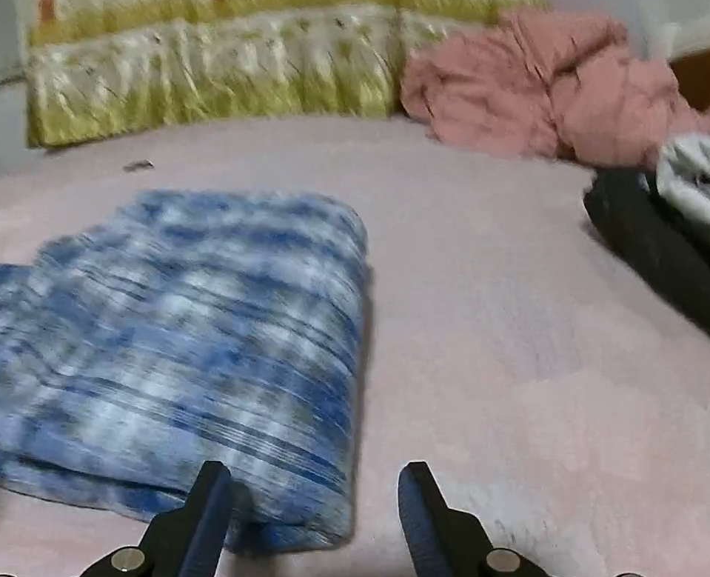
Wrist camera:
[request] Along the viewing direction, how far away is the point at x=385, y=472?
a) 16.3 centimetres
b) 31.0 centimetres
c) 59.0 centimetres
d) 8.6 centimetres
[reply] a) 16.3 centimetres
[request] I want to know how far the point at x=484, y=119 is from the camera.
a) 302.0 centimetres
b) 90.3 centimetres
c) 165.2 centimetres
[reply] b) 90.3 centimetres
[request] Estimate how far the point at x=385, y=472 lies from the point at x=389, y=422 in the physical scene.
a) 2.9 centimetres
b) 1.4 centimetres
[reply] a) 2.9 centimetres
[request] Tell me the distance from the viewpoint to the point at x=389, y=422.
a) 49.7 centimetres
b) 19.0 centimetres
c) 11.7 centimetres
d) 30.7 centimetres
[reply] b) 19.0 centimetres
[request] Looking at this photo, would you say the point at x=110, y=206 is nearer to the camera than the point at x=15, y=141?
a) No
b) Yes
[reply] b) Yes
